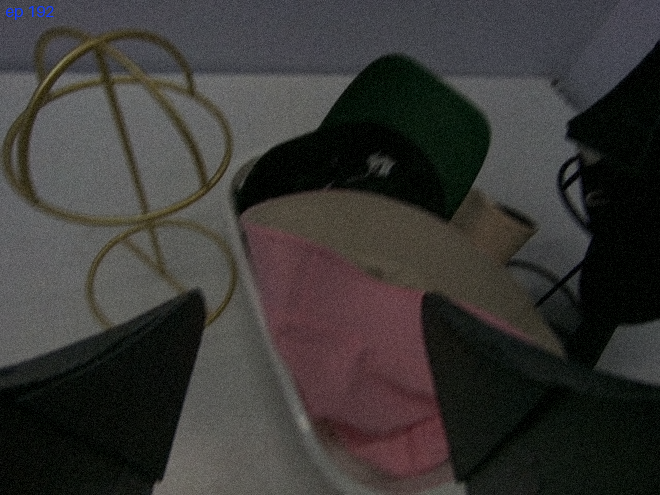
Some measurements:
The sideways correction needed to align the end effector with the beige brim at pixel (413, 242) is 81 millimetres to the right.
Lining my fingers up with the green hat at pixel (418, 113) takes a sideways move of 96 millimetres to the right.
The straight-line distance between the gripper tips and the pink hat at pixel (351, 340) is 179 millimetres.
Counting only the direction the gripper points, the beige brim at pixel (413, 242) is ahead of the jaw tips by 163 millimetres.
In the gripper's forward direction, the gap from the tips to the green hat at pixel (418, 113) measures 306 millimetres.
